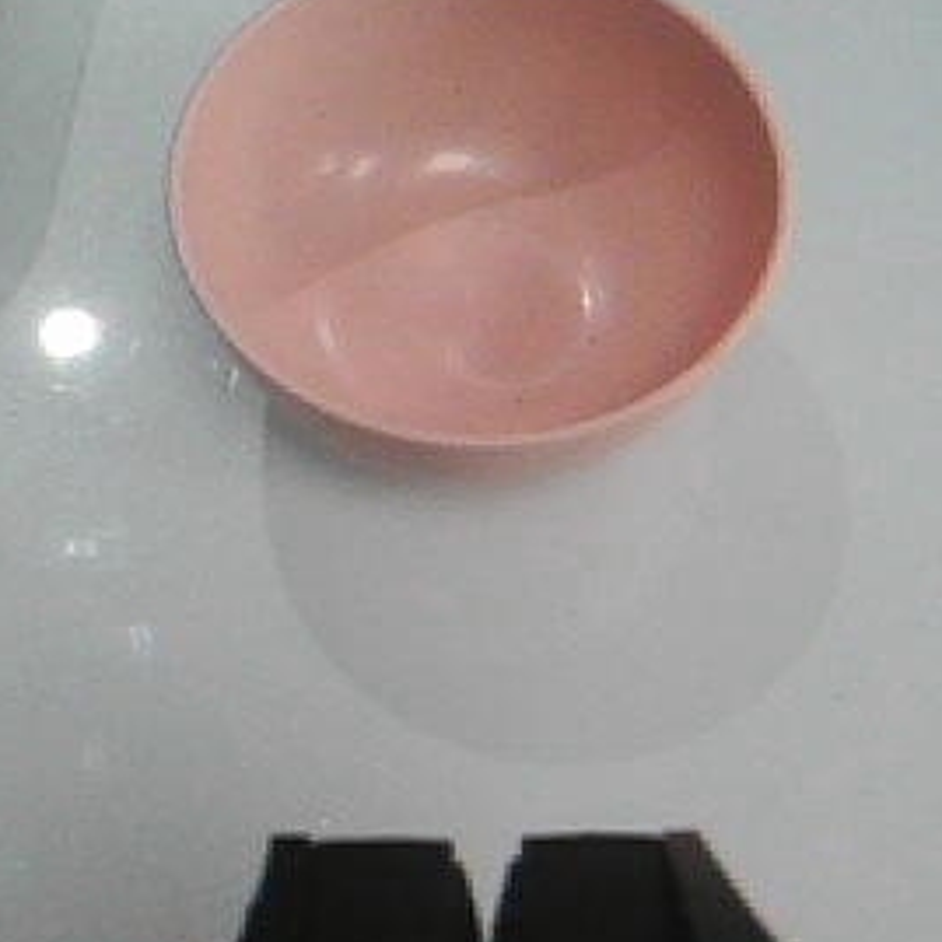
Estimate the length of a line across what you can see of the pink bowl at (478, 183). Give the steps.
Actual size ≈ 13.5 cm
Edge pixels: (173, 197), (782, 197)
Size in the image = 782 − 173 = 609 px
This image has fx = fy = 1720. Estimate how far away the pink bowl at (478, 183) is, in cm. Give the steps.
Depth = focal length × actual size / size in the image = 1720 × 13.5 / 609 = 38.1 cm
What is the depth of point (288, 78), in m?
0.397
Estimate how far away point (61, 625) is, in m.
0.390
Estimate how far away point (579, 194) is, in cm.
41.2
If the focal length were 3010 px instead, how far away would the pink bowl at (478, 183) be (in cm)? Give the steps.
Depth = focal length × actual size / size in the image = 3010 × 13.5 / 609 = 66.7 cm
